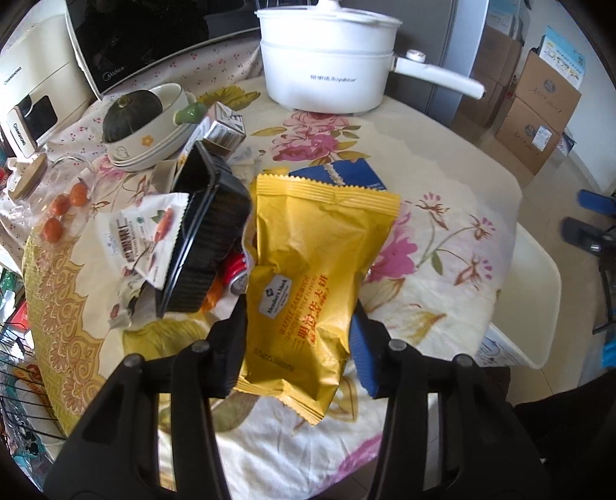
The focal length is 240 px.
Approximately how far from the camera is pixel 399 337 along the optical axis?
0.179 metres

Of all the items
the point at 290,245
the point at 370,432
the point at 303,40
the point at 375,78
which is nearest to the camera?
the point at 290,245

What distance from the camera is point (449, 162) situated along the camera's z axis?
0.289 m

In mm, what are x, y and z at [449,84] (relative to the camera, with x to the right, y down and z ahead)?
(282, -292, 297)

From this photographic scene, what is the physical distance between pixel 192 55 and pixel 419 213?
0.477 metres

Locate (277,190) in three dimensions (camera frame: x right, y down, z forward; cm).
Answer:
(-1.0, -2.7, 11.8)

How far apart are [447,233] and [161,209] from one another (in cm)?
28.6

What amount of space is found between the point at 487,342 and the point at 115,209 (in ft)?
1.582

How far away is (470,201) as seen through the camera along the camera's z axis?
0.252m

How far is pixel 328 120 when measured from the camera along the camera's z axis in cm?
33.6

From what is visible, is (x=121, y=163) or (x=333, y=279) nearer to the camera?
(x=333, y=279)

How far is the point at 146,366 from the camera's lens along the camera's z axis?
0.218 feet

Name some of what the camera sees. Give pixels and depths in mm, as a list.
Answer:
- yellow snack wrapper (316, 277): 122 mm

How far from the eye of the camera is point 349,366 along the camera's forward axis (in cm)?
17.4

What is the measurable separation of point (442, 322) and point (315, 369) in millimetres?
146

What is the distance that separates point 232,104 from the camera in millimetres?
371

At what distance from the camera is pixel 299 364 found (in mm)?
107

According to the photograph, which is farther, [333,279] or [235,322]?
[333,279]
